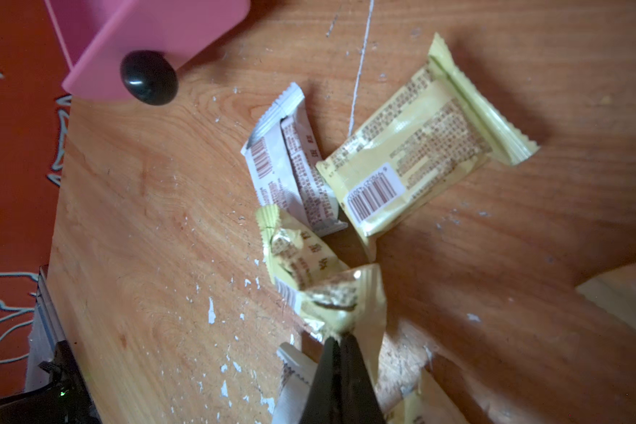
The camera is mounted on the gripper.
- required lateral move for the yellow packet at (435, 131): Right.
- the yellow packet at (435, 131) offset above or below gripper aim (wrist camera): 2.8 inches up.
- the yellow packet at (435, 131) ahead of fingertips along the gripper's pointing direction: 1.5 inches.
